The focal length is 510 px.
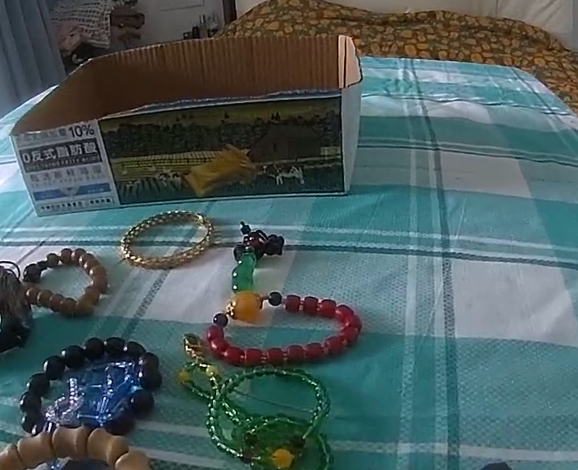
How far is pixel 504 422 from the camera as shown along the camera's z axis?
20.4cm

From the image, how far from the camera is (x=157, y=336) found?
0.890 ft

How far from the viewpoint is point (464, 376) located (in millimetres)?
232

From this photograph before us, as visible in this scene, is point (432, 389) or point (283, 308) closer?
point (432, 389)

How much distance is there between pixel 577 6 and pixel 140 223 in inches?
109.50

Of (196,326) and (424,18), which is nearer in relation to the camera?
(196,326)

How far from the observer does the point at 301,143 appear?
37.6cm

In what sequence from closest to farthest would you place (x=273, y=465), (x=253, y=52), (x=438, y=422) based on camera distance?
(x=273, y=465) → (x=438, y=422) → (x=253, y=52)

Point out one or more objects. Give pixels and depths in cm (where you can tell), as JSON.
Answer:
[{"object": "open cardboard box", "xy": [211, 141], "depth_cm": 37.5}, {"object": "gold bangle", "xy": [167, 239]}, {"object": "green beaded strand", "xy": [269, 418]}, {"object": "red bead bracelet", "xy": [295, 334]}, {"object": "green pendant", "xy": [244, 272], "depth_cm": 30.5}, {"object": "black bead bracelet", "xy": [145, 370]}]

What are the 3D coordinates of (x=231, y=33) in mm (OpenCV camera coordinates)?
(-263, -954, 2228)

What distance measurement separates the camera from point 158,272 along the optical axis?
0.325 m

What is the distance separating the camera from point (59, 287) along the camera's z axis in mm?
318

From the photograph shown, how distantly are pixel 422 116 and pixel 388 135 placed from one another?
78 millimetres

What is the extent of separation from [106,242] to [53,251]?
4.5cm

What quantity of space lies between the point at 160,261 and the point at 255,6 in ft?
7.525

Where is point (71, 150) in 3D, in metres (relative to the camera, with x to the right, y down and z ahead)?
(-0.174, -0.074, 0.378)

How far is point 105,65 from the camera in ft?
1.694

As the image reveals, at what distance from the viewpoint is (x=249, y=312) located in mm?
273
